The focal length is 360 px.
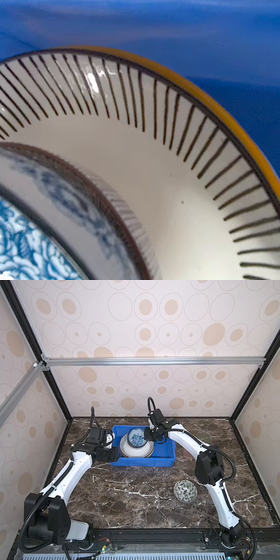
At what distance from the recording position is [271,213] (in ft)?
0.37

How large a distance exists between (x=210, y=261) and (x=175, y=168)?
3.9 centimetres

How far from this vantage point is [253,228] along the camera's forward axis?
0.405 ft

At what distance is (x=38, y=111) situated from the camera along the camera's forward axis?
0.546 ft

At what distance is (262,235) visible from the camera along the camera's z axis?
0.12 m

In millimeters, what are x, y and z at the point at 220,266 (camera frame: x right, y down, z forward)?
(33, 49, 143)

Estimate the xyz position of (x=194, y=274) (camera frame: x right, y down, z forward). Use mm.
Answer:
(24, 54, 151)

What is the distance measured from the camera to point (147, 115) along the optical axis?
142mm

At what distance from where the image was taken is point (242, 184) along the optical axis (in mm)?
121

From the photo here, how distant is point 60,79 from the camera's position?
151 mm

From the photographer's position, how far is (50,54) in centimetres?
14.3

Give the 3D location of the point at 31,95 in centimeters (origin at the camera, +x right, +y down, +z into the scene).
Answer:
(-4.9, -1.9, 16.2)

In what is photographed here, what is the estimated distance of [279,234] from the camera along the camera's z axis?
111 mm
